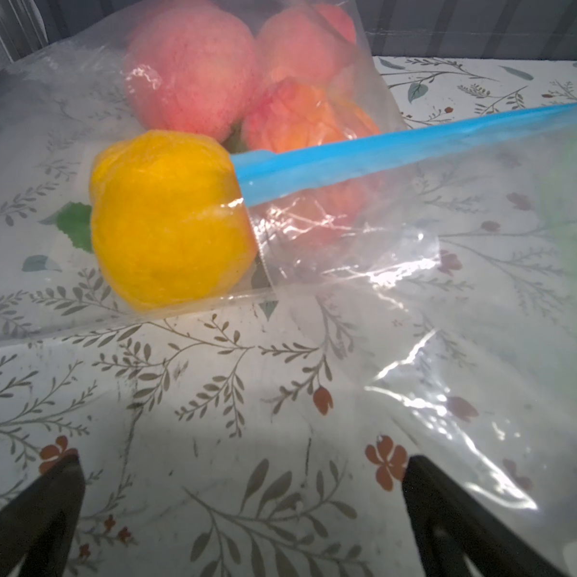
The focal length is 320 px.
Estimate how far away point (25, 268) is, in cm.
17.8
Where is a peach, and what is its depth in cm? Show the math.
Location: (190, 61)
Edge pixels: (126, 57), (258, 81)
Apparent size = √((258 - 126)² + (81 - 57)²) = 134 px
Physical size ≈ 6.0 cm
Depth = focal length × physical size / apparent size = 320 × 6.0 / 134 = 14.3 cm
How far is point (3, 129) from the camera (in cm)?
25.2
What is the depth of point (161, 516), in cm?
11.7
